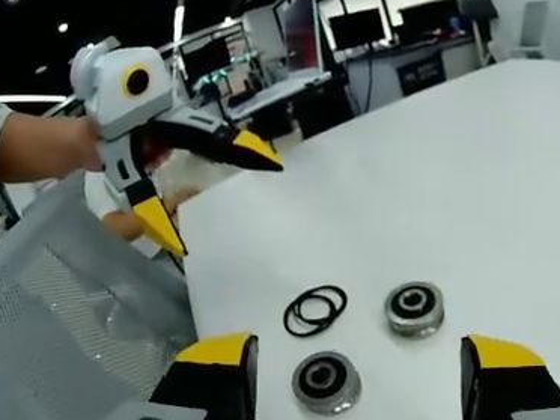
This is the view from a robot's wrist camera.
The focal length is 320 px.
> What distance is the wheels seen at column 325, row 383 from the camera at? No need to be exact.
Roughly 7 inches.
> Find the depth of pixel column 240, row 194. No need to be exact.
Roughly 22 inches.
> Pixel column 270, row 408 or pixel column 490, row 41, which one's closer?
Pixel column 270, row 408.
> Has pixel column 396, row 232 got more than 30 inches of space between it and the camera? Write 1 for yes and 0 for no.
0
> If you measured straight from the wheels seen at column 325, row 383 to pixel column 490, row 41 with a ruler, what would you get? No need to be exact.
Roughly 101 inches.
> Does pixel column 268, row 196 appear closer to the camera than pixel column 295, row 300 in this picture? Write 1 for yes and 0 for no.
0
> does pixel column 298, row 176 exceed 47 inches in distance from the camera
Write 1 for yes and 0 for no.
0
